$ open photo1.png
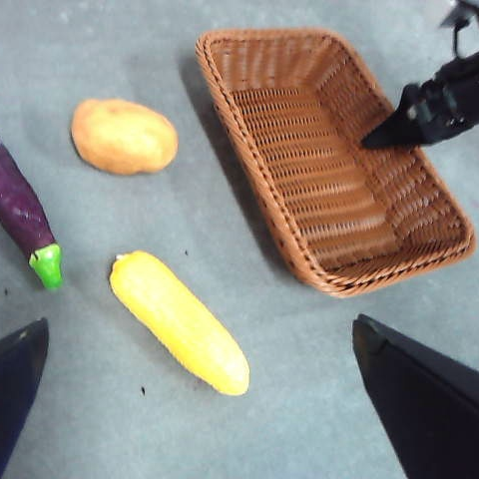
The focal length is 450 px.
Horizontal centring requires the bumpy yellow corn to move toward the right.
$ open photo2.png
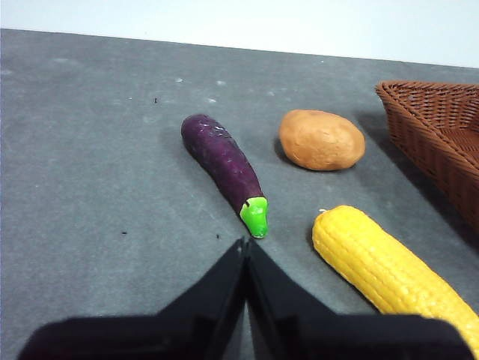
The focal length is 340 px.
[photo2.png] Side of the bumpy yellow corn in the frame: right.
